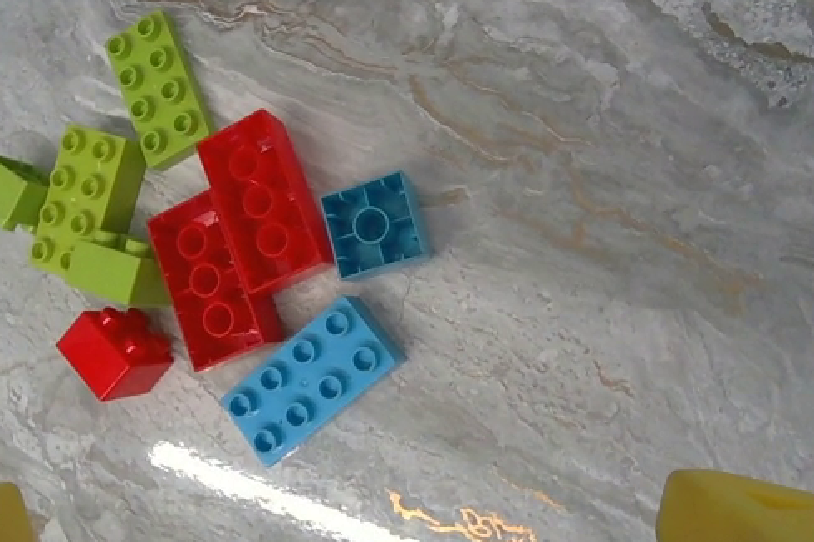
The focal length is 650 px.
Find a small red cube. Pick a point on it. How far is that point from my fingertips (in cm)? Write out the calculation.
Where the fingertips would meet: pixel (343, 507), depth ≈ 9.3 cm
Small red cube: pixel (115, 354), depth ≈ 24.7 cm
Ahead = object depth − fingertip depth = 24.7 − 9.3 = 15.4 cm
Right of the fingertips ≈ -8.5 cm
Down from the fingertips ≈ 0.0 cm
Total distance = √(ahead² + right² + down²) = √(15.4² + (-8.5)² + 0.0²) = 17.6 cm
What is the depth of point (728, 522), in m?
0.078
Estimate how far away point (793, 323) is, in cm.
20.7
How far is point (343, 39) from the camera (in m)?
0.263
